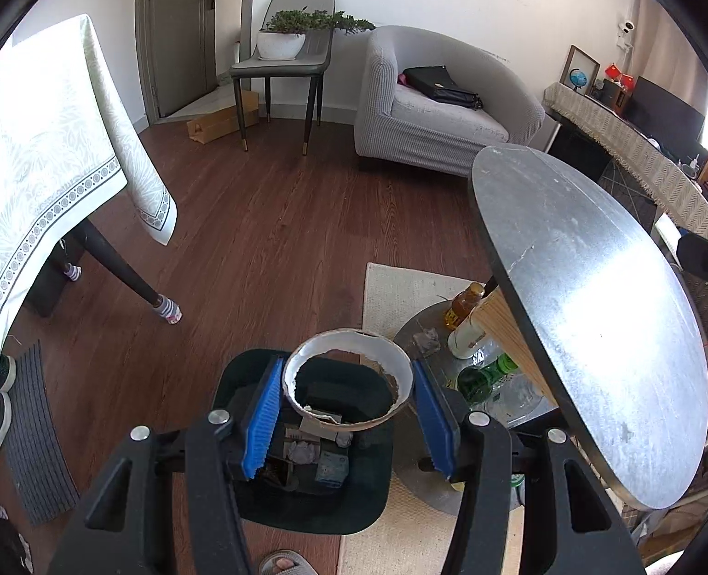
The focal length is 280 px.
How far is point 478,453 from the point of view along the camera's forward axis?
0.06 meters

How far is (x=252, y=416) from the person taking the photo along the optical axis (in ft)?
0.25

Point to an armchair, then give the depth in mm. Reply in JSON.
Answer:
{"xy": [442, 115], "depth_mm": 845}

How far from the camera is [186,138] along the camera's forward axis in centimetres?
125.3

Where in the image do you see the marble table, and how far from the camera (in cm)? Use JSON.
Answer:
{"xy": [580, 285], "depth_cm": 15.6}

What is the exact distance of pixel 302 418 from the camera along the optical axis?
537 mm

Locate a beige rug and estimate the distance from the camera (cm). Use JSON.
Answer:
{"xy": [396, 290], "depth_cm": 79.0}

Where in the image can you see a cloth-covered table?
(51, 170)

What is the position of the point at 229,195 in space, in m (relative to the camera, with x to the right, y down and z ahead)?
(-0.469, -0.349, 0.956)

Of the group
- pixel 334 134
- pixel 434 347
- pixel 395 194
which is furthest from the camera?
pixel 334 134

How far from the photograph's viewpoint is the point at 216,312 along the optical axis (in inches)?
26.47

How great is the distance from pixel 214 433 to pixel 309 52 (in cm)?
153.4

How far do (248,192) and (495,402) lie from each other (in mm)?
1015

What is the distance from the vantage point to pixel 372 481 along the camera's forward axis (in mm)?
309

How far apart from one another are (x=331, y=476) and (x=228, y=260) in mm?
640

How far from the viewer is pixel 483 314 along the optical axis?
321 millimetres

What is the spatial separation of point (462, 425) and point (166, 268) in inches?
35.18

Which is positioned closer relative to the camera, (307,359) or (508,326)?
(307,359)

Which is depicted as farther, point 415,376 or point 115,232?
point 115,232

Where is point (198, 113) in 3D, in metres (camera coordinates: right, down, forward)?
(-1.094, -1.249, 1.509)

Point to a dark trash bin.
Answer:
[313, 511]

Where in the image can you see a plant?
(282, 44)

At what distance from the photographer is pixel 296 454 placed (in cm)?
46.7
